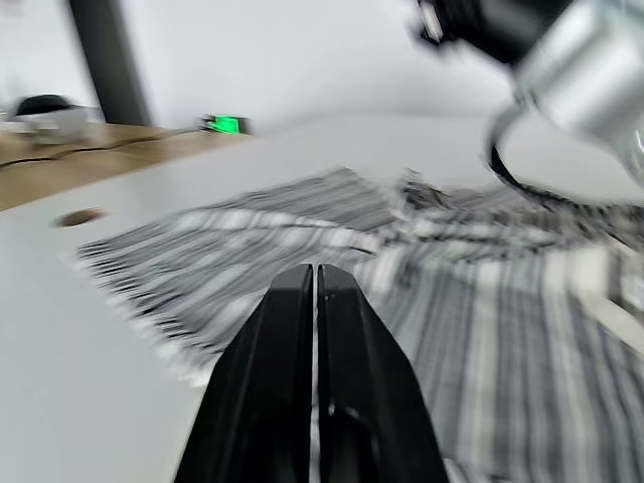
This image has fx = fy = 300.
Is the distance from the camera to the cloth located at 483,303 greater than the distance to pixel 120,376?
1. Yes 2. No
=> 1
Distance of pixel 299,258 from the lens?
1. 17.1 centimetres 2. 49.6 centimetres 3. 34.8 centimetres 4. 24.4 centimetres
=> 4
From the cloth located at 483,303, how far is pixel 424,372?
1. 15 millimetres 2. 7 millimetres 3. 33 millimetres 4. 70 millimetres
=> 4
